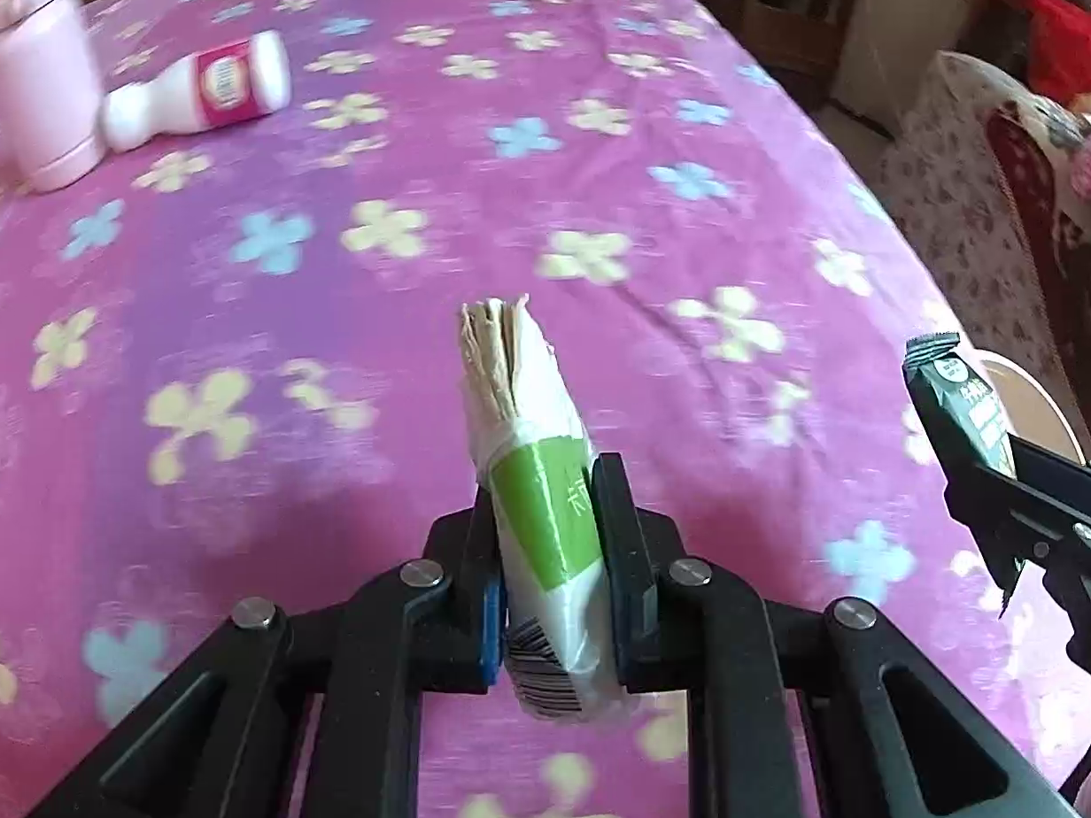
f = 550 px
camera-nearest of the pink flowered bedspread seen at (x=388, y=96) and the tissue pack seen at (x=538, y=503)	The tissue pack.
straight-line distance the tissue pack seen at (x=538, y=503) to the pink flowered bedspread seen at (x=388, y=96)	29 cm.
